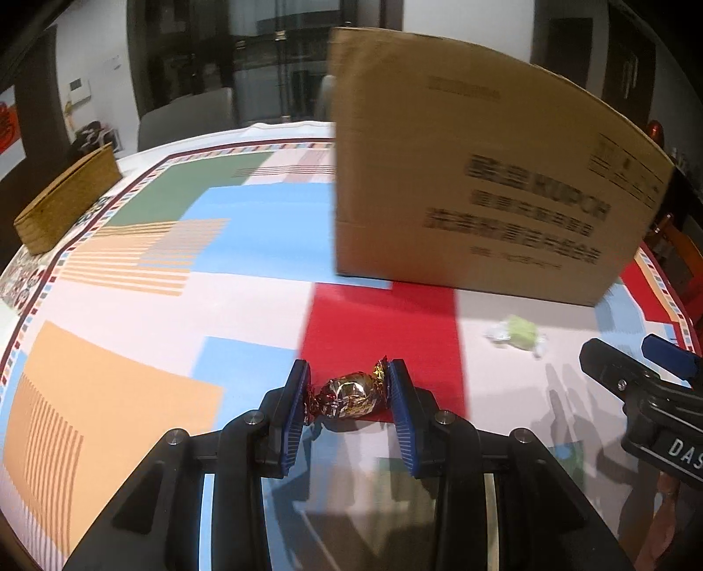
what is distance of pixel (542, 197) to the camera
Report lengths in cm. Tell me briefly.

The depth of pixel (542, 197) is 11.1 cm.

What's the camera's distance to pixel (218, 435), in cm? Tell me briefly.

Pixel (218, 435) appears at a camera distance of 6.9 cm.

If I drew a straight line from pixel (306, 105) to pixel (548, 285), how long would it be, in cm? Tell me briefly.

Going straight from pixel (306, 105) to pixel (548, 285) covers 145.5 cm.

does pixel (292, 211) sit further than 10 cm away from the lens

yes

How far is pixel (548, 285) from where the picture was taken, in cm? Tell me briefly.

Seen from the camera, pixel (548, 285) lies at a depth of 15.8 cm.

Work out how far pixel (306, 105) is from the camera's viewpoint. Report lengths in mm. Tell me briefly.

From the lens, pixel (306, 105) is about 1143 mm away.

